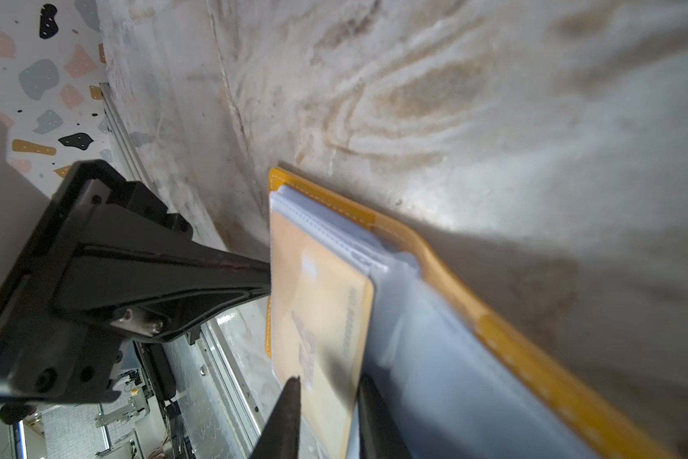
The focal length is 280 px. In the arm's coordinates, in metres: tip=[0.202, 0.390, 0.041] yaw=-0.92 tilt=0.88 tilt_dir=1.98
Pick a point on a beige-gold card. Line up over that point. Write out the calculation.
Beige-gold card: pixel (322, 293)
Where the gripper would land: (334, 385)
Error right in the picture ≈ -0.006 m
Error up in the picture ≈ 0.031 m
Picture right, in the arm's axes = (cos(yaw), sin(yaw)) = (cos(-0.92), sin(-0.92)) = (0.606, -0.796)
Picture up, in the arm's axes = (-sin(yaw), cos(yaw)) = (0.796, 0.606)
Move = error right × picture right + error up × picture up = -0.006 × (0.606, -0.796) + 0.031 × (0.796, 0.606) = (0.021, 0.024) m
Goal = tip + move = (0.202, 0.390) + (0.021, 0.024) = (0.223, 0.414) m
Length of the move = √(0.021² + 0.024²) = 0.032 m
Lined up already (within 0.02 m)? 0.032 ≥ 0.02, so no
